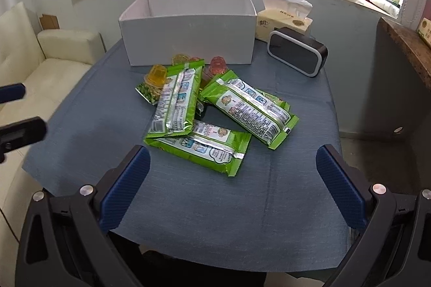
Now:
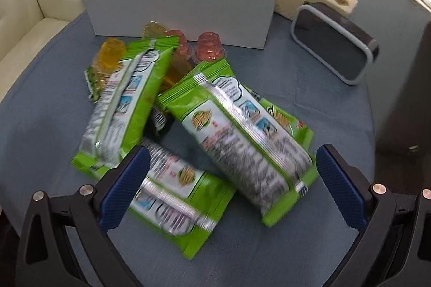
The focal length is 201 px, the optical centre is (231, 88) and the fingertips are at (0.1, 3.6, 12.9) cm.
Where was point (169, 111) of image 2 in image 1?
[207, 99]
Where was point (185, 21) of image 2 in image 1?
[198, 50]
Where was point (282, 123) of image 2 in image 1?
[269, 98]
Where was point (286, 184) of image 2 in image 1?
[278, 127]
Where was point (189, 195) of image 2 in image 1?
[226, 140]
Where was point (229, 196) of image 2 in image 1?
[248, 139]
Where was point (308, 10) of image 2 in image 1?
[277, 34]
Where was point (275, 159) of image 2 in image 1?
[268, 114]
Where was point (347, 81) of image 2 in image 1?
[308, 74]
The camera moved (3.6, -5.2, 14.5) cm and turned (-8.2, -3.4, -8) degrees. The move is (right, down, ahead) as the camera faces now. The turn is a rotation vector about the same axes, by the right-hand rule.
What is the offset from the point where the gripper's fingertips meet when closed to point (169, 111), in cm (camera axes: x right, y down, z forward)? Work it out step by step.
Match in image 1: (207, 99)
Lens distortion: small
Without the rotation = (207, 99) rotated by (8.2, 3.4, 8) degrees = (220, 68)
Shift in x = 220 - 169 = 51 px
Pixels from centre = 220 - 231 = -11 px
Depth = (focal length × move right - pixels from centre × move ahead) / shift = (201 × 3.6 - (-11) × 14.5) / 51 = (723.6 - (-159.5)) / 51 = 883.1 / 51 = 17.3 cm
Right of the camera ≈ -5.5 cm
Down from the camera ≈ 2.0 cm
Offset = (right, down, depth) - fingertips = (-5.5, 2.0, 17.3) - (0.1, 3.6, 12.9) = (-5.6, -1.6, 4.4) cm
Between the fingers? no
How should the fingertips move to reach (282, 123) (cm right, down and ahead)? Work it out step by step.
Match in image 1: (269, 98)
Lens distortion: small
Without the rotation = (269, 98) rotated by (8.2, 3.4, 8) degrees = (282, 75)
Shift in y = 75 - 123 = -48 px
Pixels from centre = 75 - 88 = -13 px
Depth = (focal length × move down - pixels from centre × move ahead) / shift = (201 × (-5.2) - (-13) × 14.5) / (-48) = (-1045.2 - (-188.5)) / (-48) = -856.7 / (-48) = 17.8 cm
Right of the camera ≈ 4.7 cm
Down from the camera ≈ 3.2 cm
Offset = (right, down, depth) - fingertips = (4.7, 3.2, 17.8) - (0.1, 3.6, 12.9) = (4.6, -0.4, 4.9) cm
Between the fingers? no
